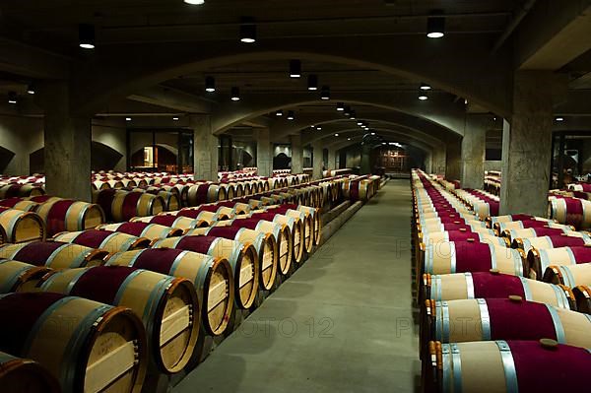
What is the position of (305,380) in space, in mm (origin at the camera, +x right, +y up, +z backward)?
(81, -1438, -3934)

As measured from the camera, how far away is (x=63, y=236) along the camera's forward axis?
5.23 meters

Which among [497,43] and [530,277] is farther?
[497,43]

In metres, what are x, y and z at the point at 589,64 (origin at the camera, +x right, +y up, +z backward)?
(4.88, 2.19, -8.36)

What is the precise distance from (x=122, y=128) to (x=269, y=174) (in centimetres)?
843

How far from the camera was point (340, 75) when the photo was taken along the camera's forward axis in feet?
41.8

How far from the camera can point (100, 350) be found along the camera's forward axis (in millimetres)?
2648

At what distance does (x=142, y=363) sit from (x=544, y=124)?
7610 millimetres

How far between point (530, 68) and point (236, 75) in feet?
23.4

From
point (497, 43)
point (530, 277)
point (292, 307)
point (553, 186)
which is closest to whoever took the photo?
point (530, 277)

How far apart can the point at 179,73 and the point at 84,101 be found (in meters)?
2.10

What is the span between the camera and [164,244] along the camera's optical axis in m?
4.89

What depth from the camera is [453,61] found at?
8758 millimetres

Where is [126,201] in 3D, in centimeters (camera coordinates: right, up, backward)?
(-339, -10, -1010)

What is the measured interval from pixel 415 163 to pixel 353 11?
59066 mm

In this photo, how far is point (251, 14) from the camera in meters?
7.43

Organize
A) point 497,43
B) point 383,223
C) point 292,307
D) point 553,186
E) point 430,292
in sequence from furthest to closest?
point 553,186, point 383,223, point 497,43, point 292,307, point 430,292

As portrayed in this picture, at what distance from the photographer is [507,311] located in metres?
3.03

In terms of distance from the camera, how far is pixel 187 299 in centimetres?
366

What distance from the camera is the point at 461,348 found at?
8.37 feet

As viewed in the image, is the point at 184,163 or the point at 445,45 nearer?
the point at 445,45

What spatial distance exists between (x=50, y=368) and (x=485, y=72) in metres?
8.17

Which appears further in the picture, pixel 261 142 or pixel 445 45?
pixel 261 142
